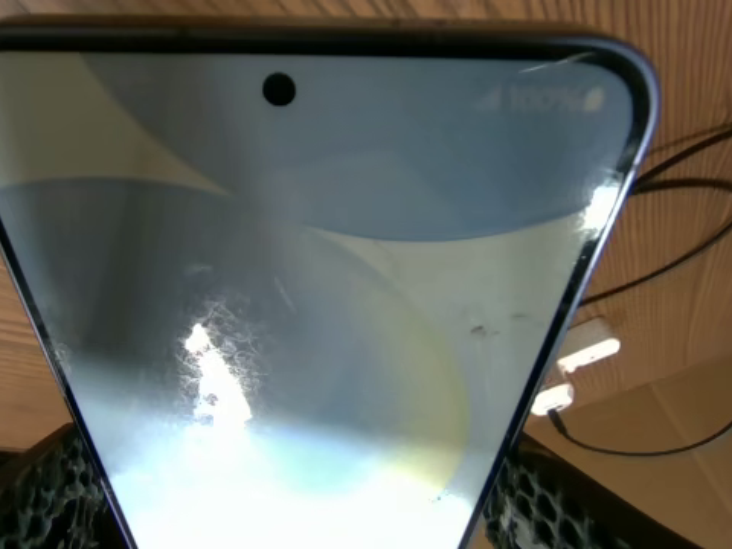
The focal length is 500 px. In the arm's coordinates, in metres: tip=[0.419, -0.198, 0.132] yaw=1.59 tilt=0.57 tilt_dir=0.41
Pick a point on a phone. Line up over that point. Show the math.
Phone: at (301, 205)
Going straight down, the gripper lands at: (295, 450)
Error right in the image ≈ 0.004 m
Error up in the image ≈ 0.052 m
Image right, in the arm's axes = (cos(yaw), sin(yaw)) = (cos(1.59), sin(1.59)) = (-0.019, 1.000)
Image up, in the arm's axes = (-sin(yaw), cos(yaw)) = (-1.000, -0.019)
Move = error right * image right + error up * image up = 0.004 * (-0.019, 1.000) + 0.052 * (-1.000, -0.019) = (-0.052, 0.003) m
Goal = tip + move = (0.419, -0.198) + (-0.052, 0.003) = (0.367, -0.195) m
Distance to move = sqrt((-0.052)^2 + 0.003^2) = 0.052 m
Lined up before moving (within 0.02 m)? 0.052 >= 0.02, so no
